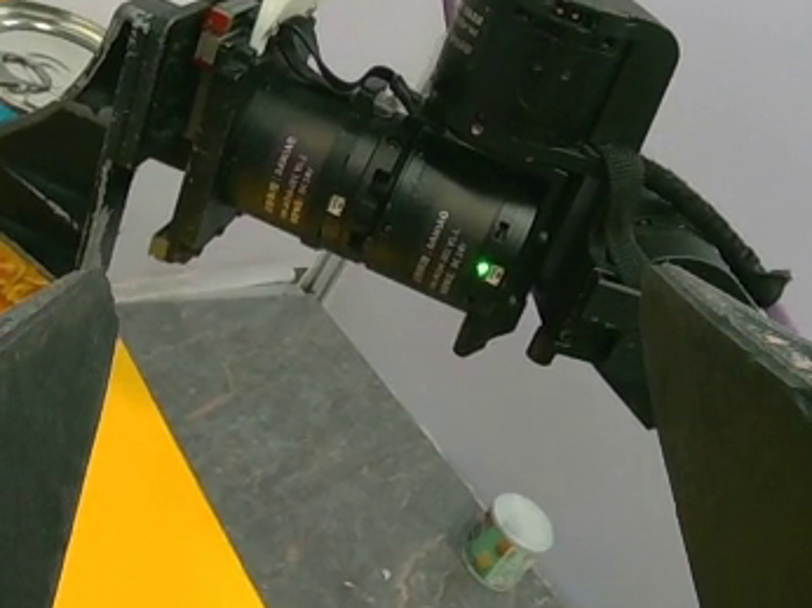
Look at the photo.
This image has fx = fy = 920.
Prompt: Which direction, right or left, gets the blue-labelled metal can seen at column 15, row 52 over to the white-lidded can seen at column 510, row 536?
Response: right

Prompt: Judging by depth from the camera, is the white-lidded can seen at column 510, row 536 farther or closer than the blue-labelled metal can seen at column 15, row 52?
Response: farther

Prompt: Would the gripper, opening to 5 inches, be too small for the white-lidded can seen at column 510, row 536?
Response: no

Prompt: For reaching the blue-labelled metal can seen at column 15, row 52, does the white-lidded can seen at column 510, row 536 go up or down in the picture?
Response: up

